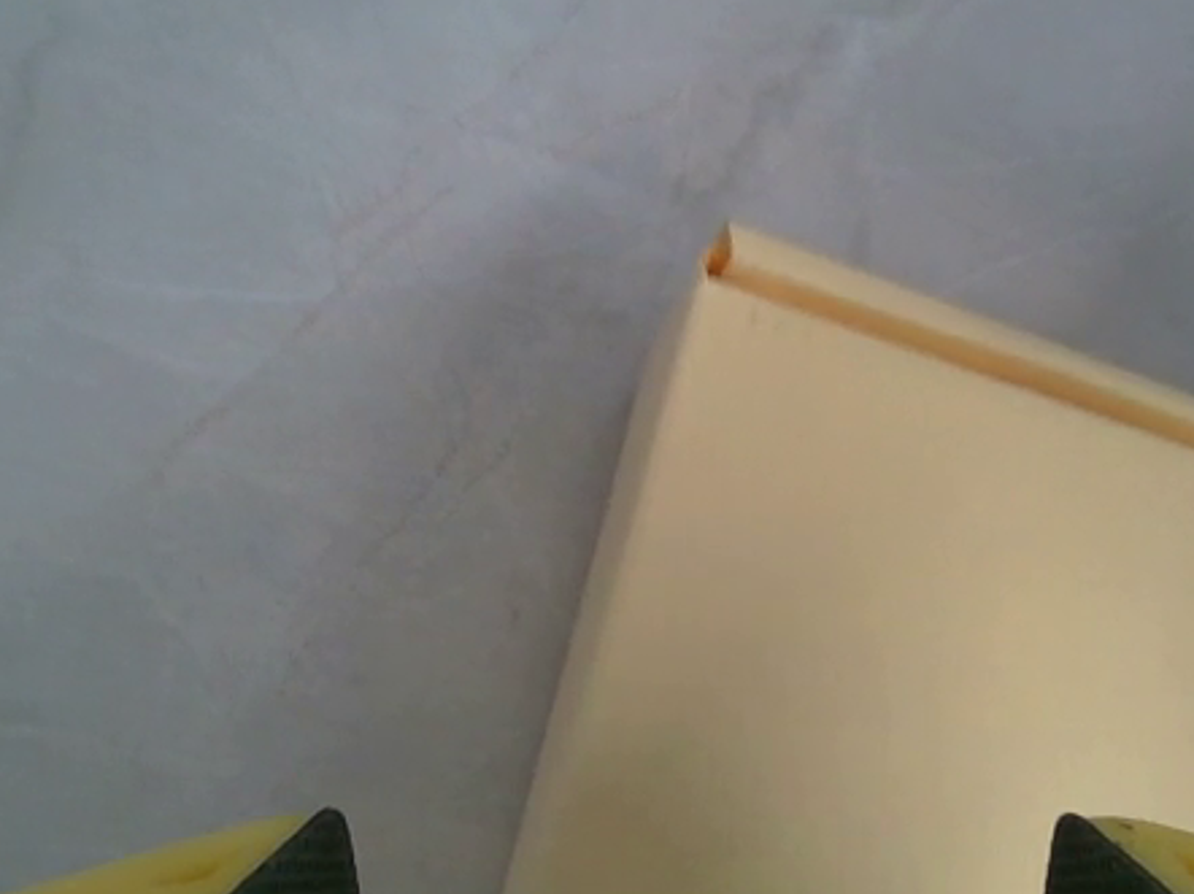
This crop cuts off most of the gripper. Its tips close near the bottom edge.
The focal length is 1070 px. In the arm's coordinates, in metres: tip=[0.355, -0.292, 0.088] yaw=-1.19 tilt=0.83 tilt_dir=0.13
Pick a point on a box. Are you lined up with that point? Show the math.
Box: pixel (979, 633)
Going straight down, the gripper lands at: (638, 870)
Error right in the image ~ 0.043 m
Error up in the image ~ 0.028 m
Image right, in the arm's axes = (cos(yaw), sin(yaw)) = (cos(-1.19), sin(-1.19)) = (0.372, -0.928)
Image up, in the arm's axes = (-sin(yaw), cos(yaw)) = (0.928, 0.372)
Move = error right * image right + error up * image up = 0.043 * (0.372, -0.928) + 0.028 * (0.928, 0.372) = (0.042, -0.029) m
Goal = tip + move = (0.355, -0.292) + (0.042, -0.029) = (0.397, -0.321) m
Distance to move = sqrt(0.042**2 + (-0.029)**2) = 0.051 m
Lined up (within 0.02 m)? 0.051 >= 0.02, so no
